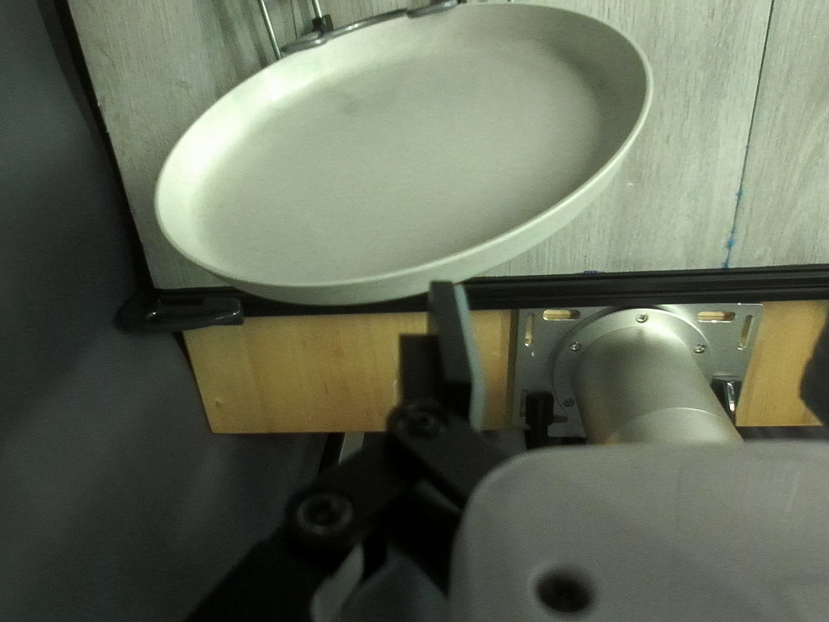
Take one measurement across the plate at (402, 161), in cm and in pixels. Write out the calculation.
Physical span: about 23.6 cm
Edges: (160, 227), (652, 80)
Apparent span = sqrt((652 - 160)^2 + (227 - 80)^2) = 513 px
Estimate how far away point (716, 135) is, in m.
0.430
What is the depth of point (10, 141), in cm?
41.6
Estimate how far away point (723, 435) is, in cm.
37.4
